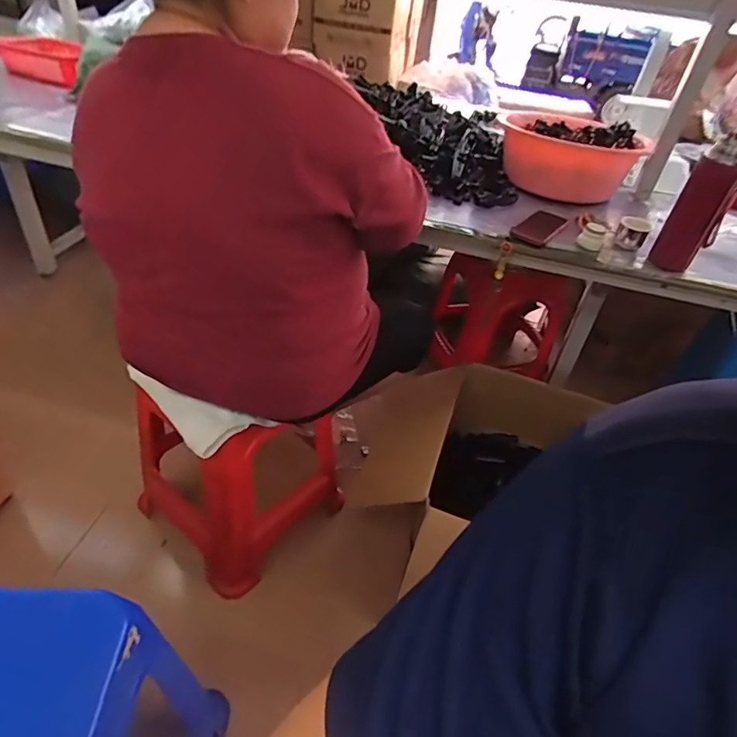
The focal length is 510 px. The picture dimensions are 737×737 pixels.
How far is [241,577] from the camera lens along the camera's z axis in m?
1.160

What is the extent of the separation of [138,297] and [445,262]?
54.49 inches

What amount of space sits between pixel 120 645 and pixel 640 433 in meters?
0.611

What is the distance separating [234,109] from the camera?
57.4cm

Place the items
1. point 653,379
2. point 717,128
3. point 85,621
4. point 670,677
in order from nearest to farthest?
point 670,677, point 85,621, point 717,128, point 653,379

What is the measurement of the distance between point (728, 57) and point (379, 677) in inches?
57.17

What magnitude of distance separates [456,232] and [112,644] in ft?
2.919

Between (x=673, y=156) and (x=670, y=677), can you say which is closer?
(x=670, y=677)

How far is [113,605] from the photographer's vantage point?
0.601 m

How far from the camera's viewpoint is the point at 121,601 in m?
0.616

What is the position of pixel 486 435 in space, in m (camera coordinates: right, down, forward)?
(0.344, 0.195, 1.475)

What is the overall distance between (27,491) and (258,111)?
1602 millimetres

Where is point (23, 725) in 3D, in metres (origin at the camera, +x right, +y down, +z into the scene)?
(-0.347, 0.359, 0.510)

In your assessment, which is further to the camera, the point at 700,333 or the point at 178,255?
the point at 700,333

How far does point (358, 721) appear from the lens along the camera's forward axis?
0.871 ft

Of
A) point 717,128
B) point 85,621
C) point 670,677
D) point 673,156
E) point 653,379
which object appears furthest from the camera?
point 653,379

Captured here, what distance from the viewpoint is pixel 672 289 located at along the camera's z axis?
916mm

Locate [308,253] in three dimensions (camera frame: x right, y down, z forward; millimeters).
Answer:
(-79, -152, 669)

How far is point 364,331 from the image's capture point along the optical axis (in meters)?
0.890

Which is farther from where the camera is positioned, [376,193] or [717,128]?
[717,128]

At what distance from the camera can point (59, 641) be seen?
1.868 ft

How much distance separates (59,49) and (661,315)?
1950 millimetres

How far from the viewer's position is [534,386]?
126.9 centimetres
